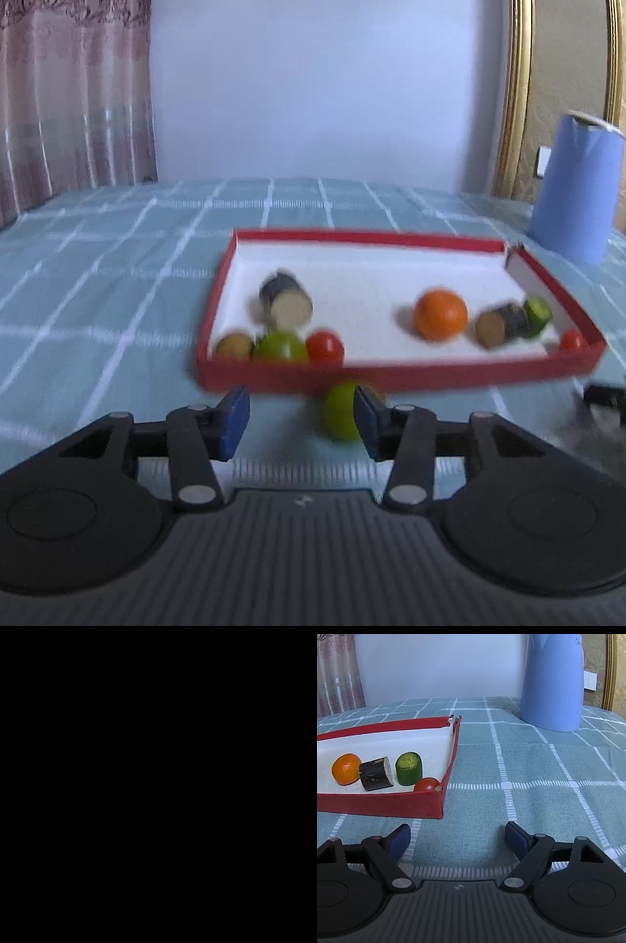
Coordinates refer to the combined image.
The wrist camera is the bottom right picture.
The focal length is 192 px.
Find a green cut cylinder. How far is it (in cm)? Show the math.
Pixel: (409, 769)
Edge pixels: (406, 752), (411, 785)
Size in the image = √((411 − 406)² + (785 − 752)²) = 33 px
Physical size ≈ 3.8 cm
Distance from the camera = focal length × physical size ÷ size in the image = 192 × 3.8 ÷ 33 = 22.1 cm
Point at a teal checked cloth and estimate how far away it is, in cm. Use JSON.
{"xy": [537, 777], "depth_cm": 21.9}
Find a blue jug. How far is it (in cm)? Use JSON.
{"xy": [552, 679], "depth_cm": 29.6}
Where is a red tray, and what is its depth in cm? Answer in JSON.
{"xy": [366, 805], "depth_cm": 16.8}
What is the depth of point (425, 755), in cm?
27.1
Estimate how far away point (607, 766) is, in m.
0.230
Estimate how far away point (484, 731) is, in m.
0.340
